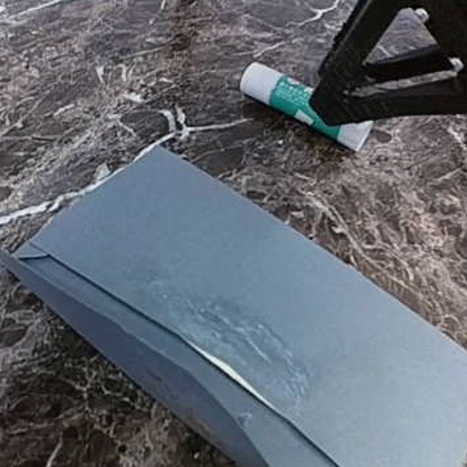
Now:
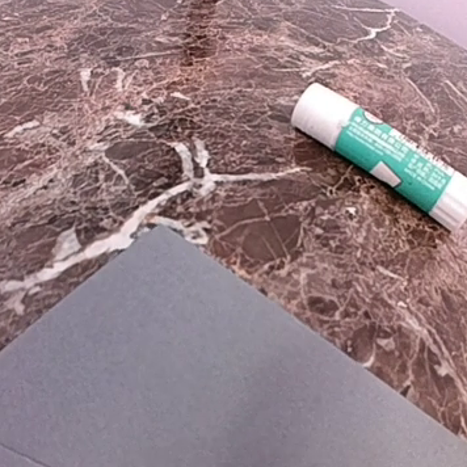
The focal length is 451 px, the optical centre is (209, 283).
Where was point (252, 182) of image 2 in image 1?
[213, 130]
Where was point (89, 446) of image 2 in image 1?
[122, 265]
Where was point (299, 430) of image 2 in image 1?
[239, 255]
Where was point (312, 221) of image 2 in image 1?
[252, 149]
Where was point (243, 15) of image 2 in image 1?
[211, 13]
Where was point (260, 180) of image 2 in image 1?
[218, 128]
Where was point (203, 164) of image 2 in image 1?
[182, 122]
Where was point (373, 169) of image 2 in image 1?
[295, 115]
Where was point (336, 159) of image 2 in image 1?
[272, 111]
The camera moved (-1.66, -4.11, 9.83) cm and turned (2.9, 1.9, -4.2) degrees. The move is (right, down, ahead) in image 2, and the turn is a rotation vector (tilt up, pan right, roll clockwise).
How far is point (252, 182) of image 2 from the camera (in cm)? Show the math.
Same point in image 1: (213, 130)
Lens distortion: too large to triangulate
Estimated depth: about 17.1 cm
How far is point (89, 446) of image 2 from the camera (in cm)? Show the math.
Same point in image 1: (122, 265)
Lens distortion: too large to triangulate
Estimated depth: about 10.3 cm
